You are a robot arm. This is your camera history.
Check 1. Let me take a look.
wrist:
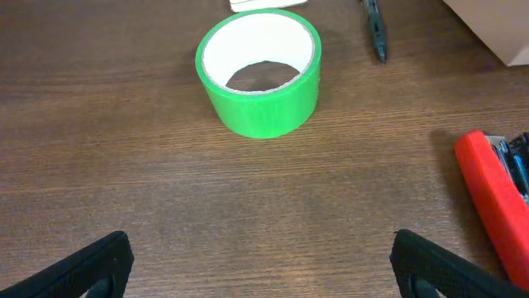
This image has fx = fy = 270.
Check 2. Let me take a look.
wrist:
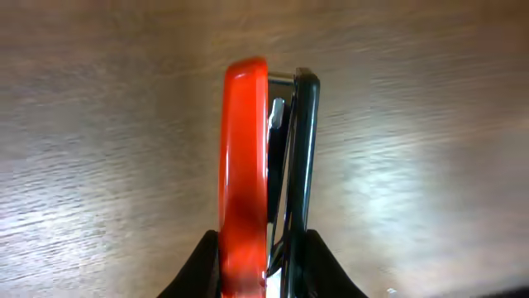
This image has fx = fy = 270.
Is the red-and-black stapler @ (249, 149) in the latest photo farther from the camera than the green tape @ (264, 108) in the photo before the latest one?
no
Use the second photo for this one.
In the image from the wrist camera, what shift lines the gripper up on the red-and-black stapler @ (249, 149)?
left 0.3 centimeters / up 4.1 centimeters
